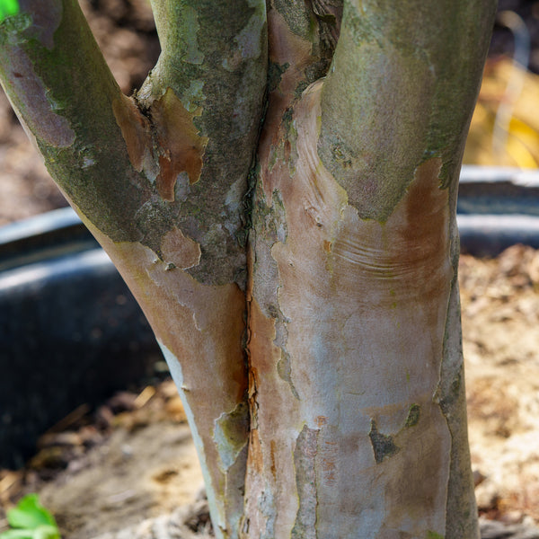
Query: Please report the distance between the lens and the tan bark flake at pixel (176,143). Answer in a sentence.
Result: The camera is separated from the tan bark flake at pixel (176,143) by 36.7 cm.
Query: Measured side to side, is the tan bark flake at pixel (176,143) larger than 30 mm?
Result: no
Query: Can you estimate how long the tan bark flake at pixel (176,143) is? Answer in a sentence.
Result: The longest visible dimension of the tan bark flake at pixel (176,143) is 4.3 cm.
